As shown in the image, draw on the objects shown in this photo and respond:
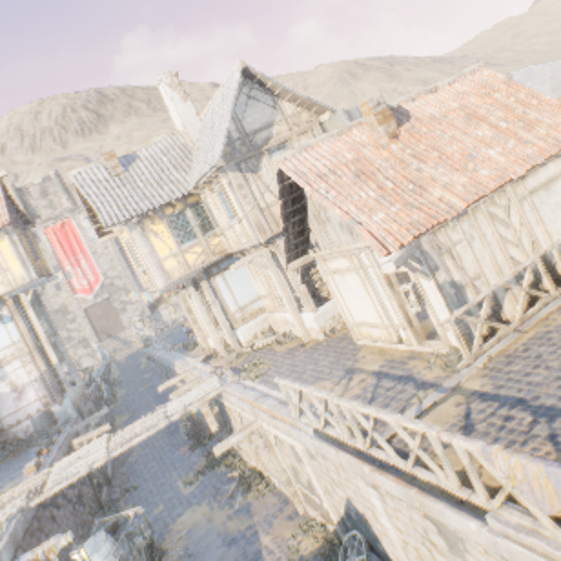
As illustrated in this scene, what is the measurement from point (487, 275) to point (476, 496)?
615 centimetres

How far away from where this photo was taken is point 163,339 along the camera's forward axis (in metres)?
42.4

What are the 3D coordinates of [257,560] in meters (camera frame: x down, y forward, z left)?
(7.25, 17.00, 0.55)

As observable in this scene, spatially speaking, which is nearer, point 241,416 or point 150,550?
point 150,550

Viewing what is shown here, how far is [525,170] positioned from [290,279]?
9851mm

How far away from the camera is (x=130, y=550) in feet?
61.0

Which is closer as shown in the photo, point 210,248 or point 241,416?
point 241,416

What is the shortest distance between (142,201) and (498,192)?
14.7 m

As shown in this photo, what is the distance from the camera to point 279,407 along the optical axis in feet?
53.0

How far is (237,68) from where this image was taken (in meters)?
19.7

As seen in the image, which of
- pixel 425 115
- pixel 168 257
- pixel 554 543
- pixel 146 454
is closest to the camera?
pixel 554 543

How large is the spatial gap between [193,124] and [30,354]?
14.3 metres

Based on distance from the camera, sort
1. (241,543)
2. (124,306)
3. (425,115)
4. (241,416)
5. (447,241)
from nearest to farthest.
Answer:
(447,241)
(425,115)
(241,543)
(241,416)
(124,306)

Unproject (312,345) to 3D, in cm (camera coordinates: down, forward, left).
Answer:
(210, 2094, -116)

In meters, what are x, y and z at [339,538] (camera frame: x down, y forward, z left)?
(6.26, 15.74, -1.53)

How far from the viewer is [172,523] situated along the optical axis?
21953mm

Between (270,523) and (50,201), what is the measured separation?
58.5 metres

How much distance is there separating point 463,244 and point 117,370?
116 ft

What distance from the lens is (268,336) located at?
25305 millimetres

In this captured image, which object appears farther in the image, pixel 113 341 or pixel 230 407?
pixel 113 341

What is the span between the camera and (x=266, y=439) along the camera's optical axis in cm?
1763

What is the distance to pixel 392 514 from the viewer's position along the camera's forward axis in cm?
1148

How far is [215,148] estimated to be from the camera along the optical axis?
19977 millimetres
